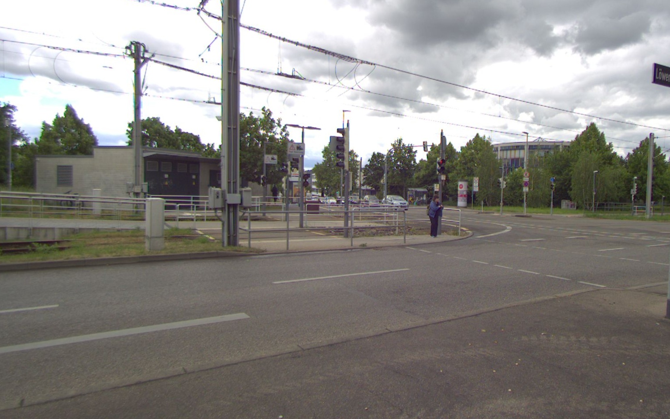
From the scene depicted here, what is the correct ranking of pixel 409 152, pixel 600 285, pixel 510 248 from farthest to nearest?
pixel 409 152 > pixel 510 248 > pixel 600 285

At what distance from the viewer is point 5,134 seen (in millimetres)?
27047

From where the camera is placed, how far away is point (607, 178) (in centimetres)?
5149

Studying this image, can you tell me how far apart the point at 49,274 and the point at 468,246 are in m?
9.83

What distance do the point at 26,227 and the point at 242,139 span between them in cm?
1796

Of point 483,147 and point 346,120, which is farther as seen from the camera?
point 483,147

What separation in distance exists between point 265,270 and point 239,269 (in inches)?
18.8

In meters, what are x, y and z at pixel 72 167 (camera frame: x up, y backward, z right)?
(2.63, -29.33, -16.83)

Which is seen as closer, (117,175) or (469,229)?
(469,229)

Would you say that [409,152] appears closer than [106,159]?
No

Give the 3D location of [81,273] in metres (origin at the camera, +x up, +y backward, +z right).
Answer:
(-1.07, -7.95, -4.38)

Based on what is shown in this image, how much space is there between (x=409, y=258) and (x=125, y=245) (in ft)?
22.3

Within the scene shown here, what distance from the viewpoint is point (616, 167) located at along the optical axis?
2174 inches

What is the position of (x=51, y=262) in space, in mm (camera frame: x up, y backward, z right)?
(-951, -8739, -5362)

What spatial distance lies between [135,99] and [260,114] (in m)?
11.9

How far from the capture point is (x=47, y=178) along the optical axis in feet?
98.7

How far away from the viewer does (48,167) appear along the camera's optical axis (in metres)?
30.1

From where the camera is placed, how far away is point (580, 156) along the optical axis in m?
53.5

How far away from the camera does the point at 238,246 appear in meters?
10.8

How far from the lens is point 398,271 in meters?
8.25

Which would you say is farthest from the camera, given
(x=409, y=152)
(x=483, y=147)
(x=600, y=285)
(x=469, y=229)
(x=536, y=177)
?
(x=409, y=152)

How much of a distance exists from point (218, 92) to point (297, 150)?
715 cm

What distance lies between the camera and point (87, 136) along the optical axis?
4292 cm
